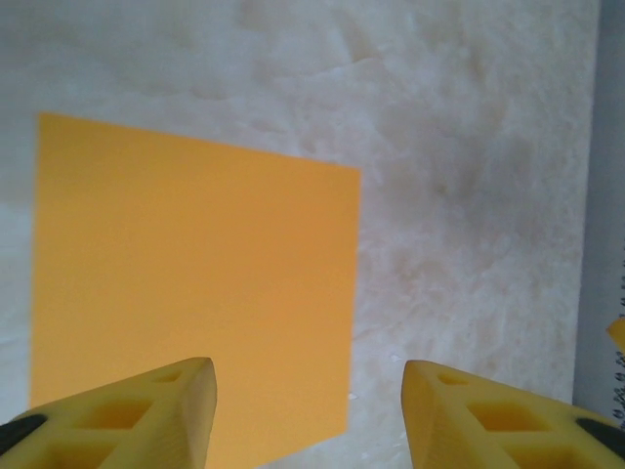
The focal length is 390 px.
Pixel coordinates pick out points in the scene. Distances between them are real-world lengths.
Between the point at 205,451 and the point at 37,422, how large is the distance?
38 mm

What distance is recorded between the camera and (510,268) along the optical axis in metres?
0.435

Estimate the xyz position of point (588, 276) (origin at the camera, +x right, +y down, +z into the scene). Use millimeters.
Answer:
(463, 63, 623)

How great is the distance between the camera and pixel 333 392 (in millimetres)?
275

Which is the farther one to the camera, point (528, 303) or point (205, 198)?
point (528, 303)

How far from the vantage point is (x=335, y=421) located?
27.9cm

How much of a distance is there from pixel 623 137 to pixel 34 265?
30.01 inches

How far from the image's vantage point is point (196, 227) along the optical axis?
20.6 cm

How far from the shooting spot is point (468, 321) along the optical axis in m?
0.385

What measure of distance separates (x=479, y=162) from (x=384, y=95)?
14.8 cm

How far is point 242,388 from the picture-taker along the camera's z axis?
229 millimetres

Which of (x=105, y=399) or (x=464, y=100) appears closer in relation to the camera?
(x=105, y=399)

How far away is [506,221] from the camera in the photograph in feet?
1.389

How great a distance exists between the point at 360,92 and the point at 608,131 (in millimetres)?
553

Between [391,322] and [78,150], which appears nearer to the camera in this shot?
[78,150]

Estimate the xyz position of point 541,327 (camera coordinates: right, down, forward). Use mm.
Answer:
(310, 118, 501)

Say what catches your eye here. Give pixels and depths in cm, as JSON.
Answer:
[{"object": "bare table", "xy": [470, 195], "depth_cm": 37.4}]

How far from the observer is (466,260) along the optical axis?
37.5 centimetres
